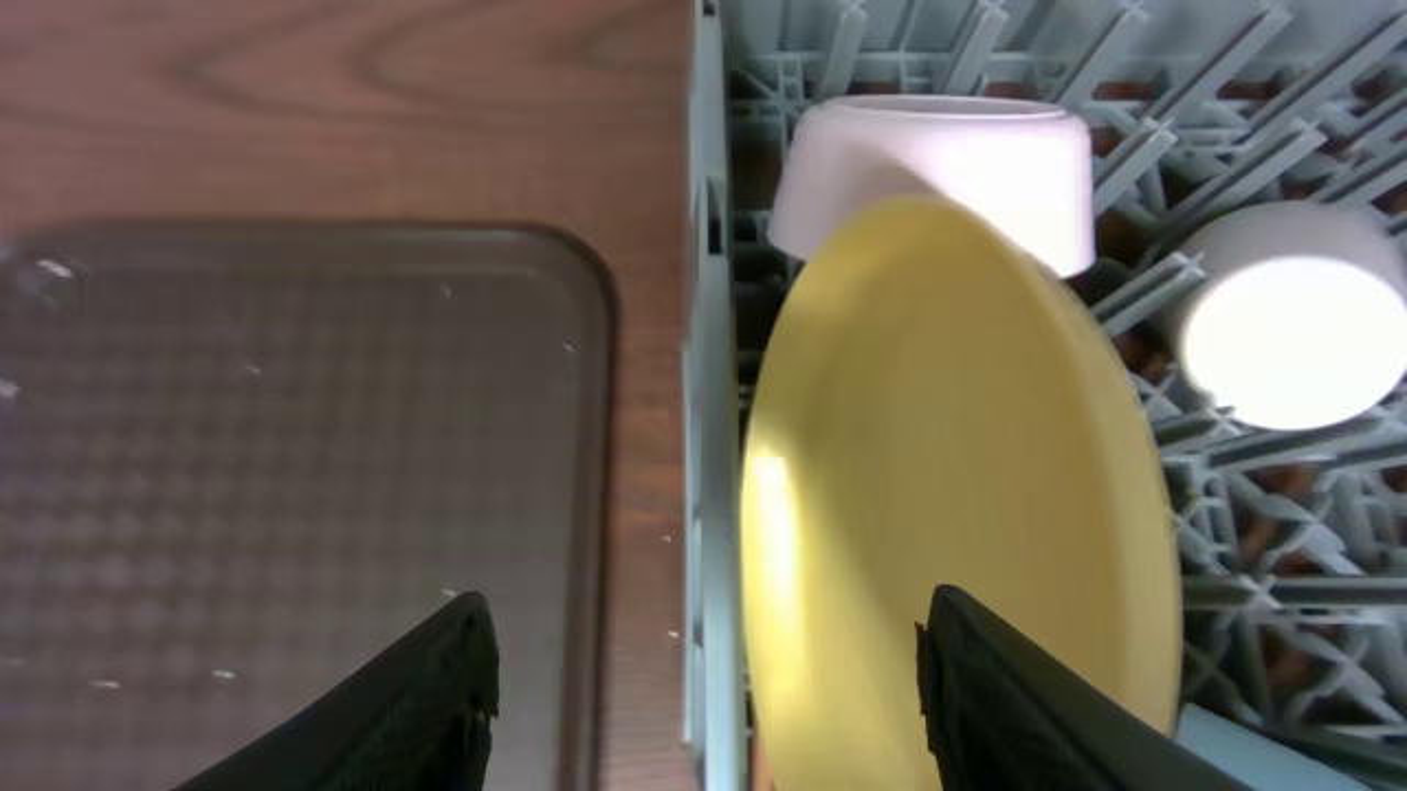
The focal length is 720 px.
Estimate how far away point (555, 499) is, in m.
0.303
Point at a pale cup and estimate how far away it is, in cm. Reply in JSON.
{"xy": [1291, 308], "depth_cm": 21.9}
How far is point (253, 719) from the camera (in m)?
0.279
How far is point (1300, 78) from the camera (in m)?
0.322
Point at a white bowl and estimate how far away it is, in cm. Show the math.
Location: (935, 163)
Edges: (782, 172), (1092, 190)
Size in the image = √((1092 − 782)² + (190 − 172)²) = 311 px
True size ≈ 10.1 cm
Depth = focal length × true size / size in the image = 720 × 10.1 / 311 = 23.4 cm
